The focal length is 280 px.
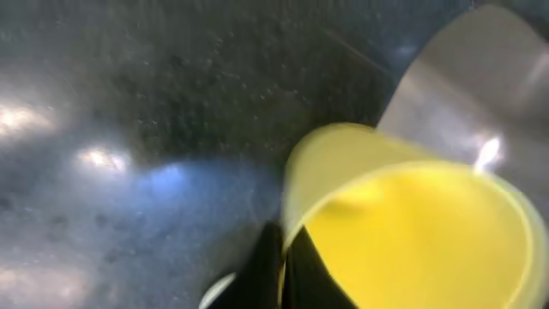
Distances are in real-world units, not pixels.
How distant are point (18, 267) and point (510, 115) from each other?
322 millimetres

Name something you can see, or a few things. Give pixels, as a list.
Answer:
- cup (412, 232)

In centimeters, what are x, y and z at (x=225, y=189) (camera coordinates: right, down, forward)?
(-2.3, 1.8, 15.0)

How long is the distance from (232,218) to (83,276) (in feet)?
0.26

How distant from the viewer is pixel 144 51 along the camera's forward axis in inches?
4.53

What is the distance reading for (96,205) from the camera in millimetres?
129

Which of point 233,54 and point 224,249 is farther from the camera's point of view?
point 224,249

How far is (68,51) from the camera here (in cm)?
10.6

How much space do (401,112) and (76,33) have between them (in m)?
0.17

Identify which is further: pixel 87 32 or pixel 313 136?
pixel 313 136

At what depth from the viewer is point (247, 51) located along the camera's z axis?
129 millimetres

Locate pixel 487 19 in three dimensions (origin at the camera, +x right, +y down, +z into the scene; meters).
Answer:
(0.134, -0.083, 0.169)

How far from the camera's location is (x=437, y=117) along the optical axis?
0.18m

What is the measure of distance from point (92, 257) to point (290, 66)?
5.39 inches

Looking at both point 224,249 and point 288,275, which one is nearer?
point 288,275

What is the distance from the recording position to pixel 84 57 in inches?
4.28

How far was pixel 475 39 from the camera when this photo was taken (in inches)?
6.75

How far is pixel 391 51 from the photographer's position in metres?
0.15
